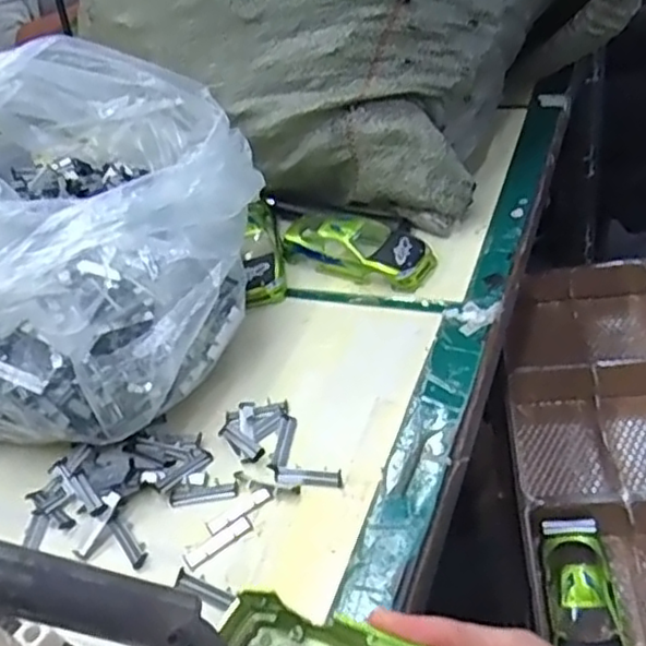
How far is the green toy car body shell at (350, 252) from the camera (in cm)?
61.8
